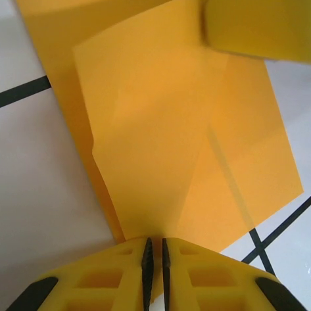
If the end effector travels 0.04 metres straight along where it's pointed, does it stop short of the sheet at 173,127?
A. Yes B. No
=> B
alignment move for the sheet at 173,127?
A. right: 0.006 metres, then up: 0.039 metres B. right: 0.006 metres, then down: 0.039 metres
=> A
